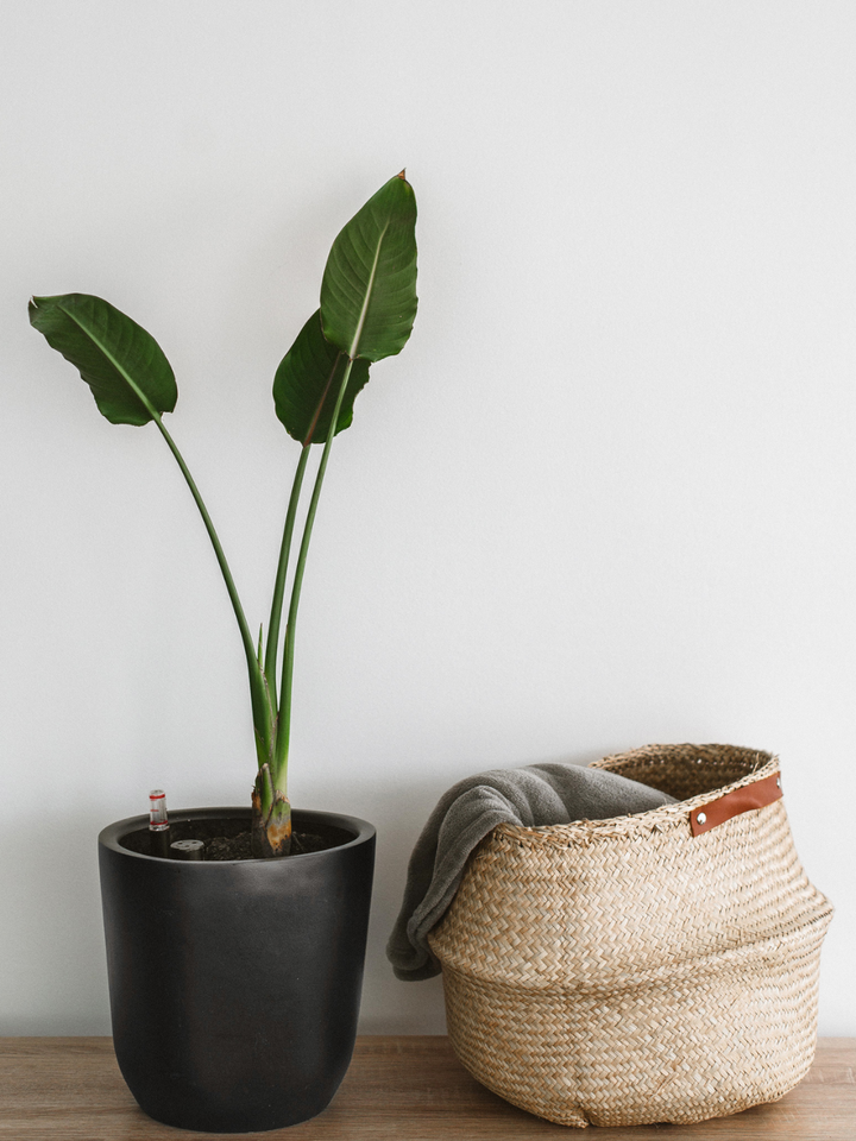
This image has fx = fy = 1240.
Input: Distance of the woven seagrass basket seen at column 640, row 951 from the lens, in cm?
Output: Somewhere near 105.8 cm.
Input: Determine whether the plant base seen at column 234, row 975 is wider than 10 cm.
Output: yep
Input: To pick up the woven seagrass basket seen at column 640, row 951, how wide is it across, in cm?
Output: Around 34.1 cm across.
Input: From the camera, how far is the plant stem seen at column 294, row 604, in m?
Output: Approximately 1.150 m.
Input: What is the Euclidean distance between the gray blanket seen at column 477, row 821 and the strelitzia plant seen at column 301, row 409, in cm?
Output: I'd say 42.8 cm.
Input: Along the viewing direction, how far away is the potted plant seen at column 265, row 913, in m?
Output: That's 1.077 m.
